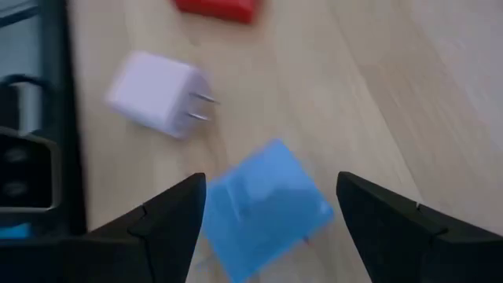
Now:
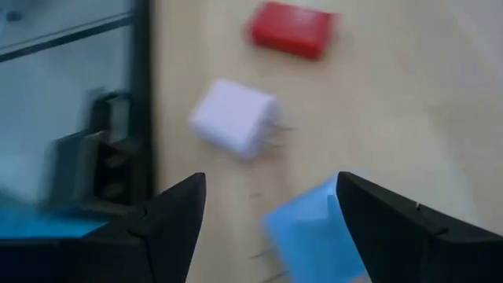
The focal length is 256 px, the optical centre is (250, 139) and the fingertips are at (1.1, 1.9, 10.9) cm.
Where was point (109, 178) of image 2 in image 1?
[10, 175]
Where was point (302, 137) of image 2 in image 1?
[232, 109]
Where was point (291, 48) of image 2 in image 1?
[219, 12]
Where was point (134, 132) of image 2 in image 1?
[52, 119]
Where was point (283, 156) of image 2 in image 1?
[213, 131]
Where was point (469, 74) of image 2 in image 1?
[400, 29]
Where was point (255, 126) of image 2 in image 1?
[176, 101]
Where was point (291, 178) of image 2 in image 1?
[221, 155]
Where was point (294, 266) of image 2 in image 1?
[218, 249]
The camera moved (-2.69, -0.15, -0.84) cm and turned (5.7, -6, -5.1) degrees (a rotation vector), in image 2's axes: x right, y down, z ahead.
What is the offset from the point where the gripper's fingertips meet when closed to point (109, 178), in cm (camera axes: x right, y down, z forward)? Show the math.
In image 1: (10, 175)
Lens distortion: small
Corrected for the turn = (10, 175) rotated by (-5.7, 6, 5.1) degrees = (50, 178)
Parallax in x = 50 − 109 = -59 px
Pixels from centre = 50 − 250 = -200 px
Depth = (focal length × move right − pixels from centre × move ahead) / parallax = (256 × (-2.69) − (-200) × (-0.84)) / (-59) = (-688.64 − 168) / (-59) = -856.64 / (-59) = 14.5 cm
Right of the camera = (x − centre x) × depth / focal length = (109 − 250) × 14.5 / 256 = -8.0 cm
Down from the camera = (y − centre y) × depth / focal length = (178 − 139) × 14.5 / 256 = 2.2 cm
Offset = (right, down, depth) − fingertips = (-8.0, 2.2, 14.5) − (1.1, 1.9, 10.9) = (-9.1, 0.3, 3.6) cm
If I closed now, would that point be between the fingertips? no
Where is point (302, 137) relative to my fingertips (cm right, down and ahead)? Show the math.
In image 1: (232, 109)
Lens distortion: small
Corrected for the turn = (232, 109) rotated by (-5.7, 6, 5.1) degrees = (260, 134)
Parallax in x = 260 − 302 = -42 px
Pixels from centre = 260 − 250 = 10 px
Depth = (focal length × move right − pixels from centre × move ahead) / parallax = (256 × (-2.69) − 10 × (-0.84)) / (-42) = (-688.64 − (-8.4)) / (-42) = -680.24 / (-42) = 16.2 cm
Right of the camera = (x − centre x) × depth / focal length = (302 − 250) × 16.2 / 256 = 3.3 cm
Down from the camera = (y − centre y) × depth / focal length = (137 − 139) × 16.2 / 256 = -0.1 cm
Offset = (right, down, depth) − fingertips = (3.3, -0.1, 16.2) − (1.1, 1.9, 10.9) = (2.2, -2.0, 5.3) cm
If I closed now, would that point be between the fingertips? no
